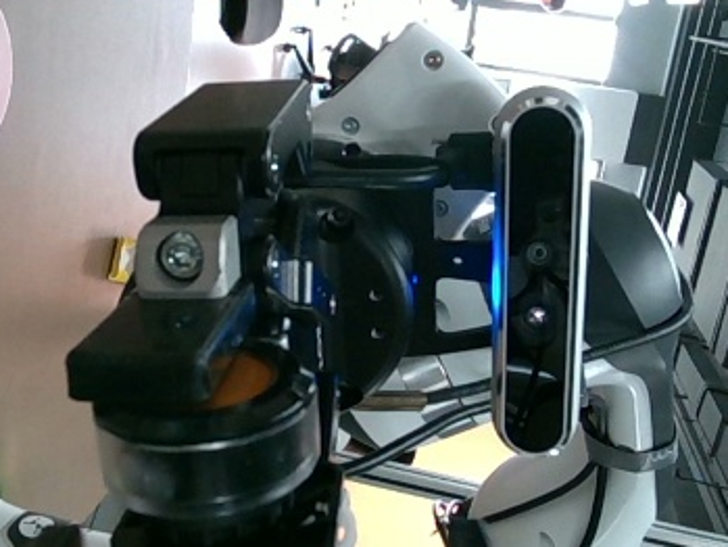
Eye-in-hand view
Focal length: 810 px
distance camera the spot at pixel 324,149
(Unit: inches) Roughly 12.8 inches
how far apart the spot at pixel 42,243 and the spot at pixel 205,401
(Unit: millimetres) Roughly 912 millimetres
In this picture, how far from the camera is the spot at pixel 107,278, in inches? Roughly 49.7 inches
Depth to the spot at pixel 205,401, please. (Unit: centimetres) Roughly 20.9 centimetres
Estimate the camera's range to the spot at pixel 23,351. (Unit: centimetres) Roughly 104.0 centimetres
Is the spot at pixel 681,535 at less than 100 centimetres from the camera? No
